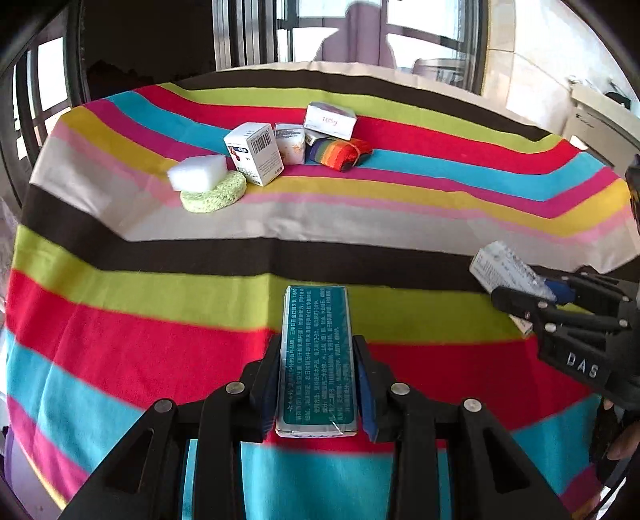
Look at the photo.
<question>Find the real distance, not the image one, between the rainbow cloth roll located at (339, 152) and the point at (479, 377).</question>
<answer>Roughly 28 cm</answer>
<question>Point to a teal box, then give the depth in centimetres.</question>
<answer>(316, 359), 10 cm</answer>
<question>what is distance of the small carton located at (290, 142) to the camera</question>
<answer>Roughly 27 cm</answer>
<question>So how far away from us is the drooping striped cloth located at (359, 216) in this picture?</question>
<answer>Roughly 22 cm</answer>
